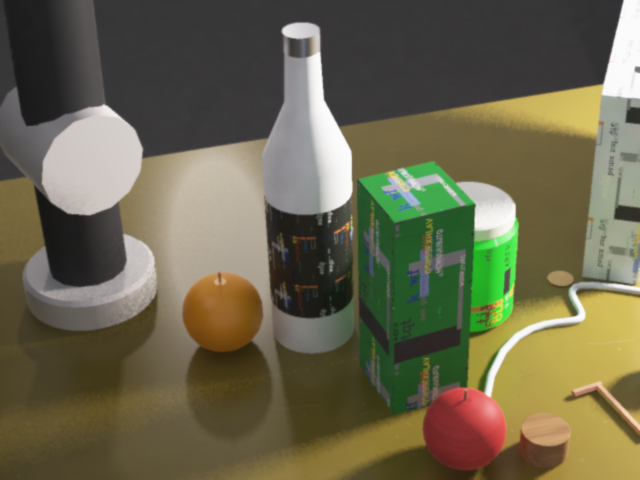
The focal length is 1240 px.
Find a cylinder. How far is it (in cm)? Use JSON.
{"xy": [544, 440], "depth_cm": 99.5}
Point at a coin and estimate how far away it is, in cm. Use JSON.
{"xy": [560, 279], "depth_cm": 121.3}
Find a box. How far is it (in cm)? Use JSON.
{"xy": [414, 283], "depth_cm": 99.1}
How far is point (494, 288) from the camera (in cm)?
112.2
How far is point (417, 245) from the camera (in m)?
0.971
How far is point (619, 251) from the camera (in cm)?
119.0
